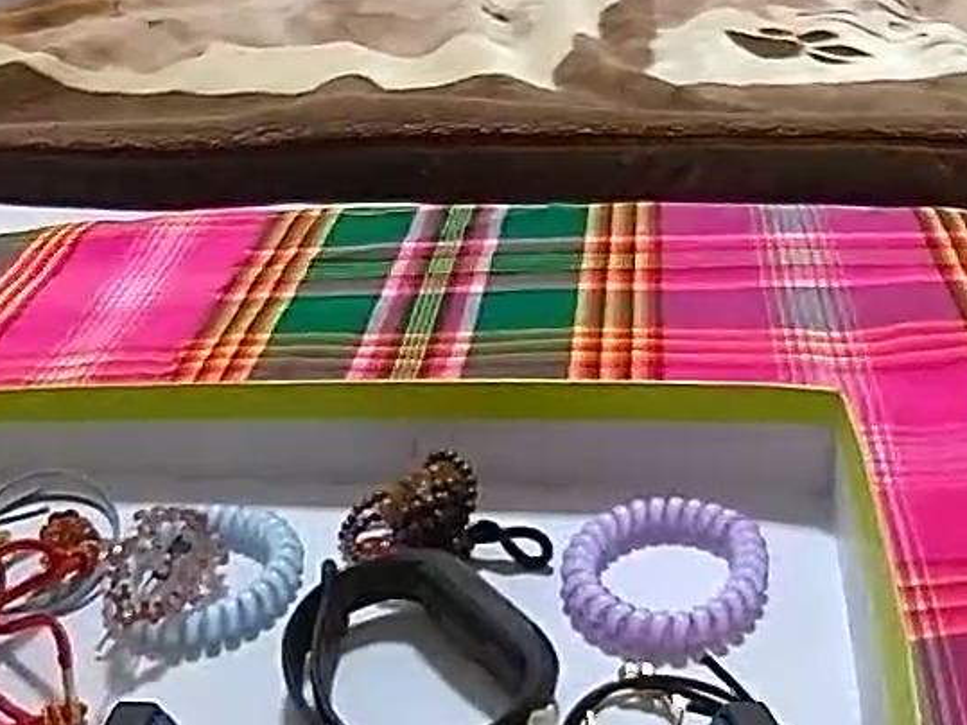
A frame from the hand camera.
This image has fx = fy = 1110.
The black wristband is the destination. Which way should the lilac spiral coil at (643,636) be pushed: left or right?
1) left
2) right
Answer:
1)
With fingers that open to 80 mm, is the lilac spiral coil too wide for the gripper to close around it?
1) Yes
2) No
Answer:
2)
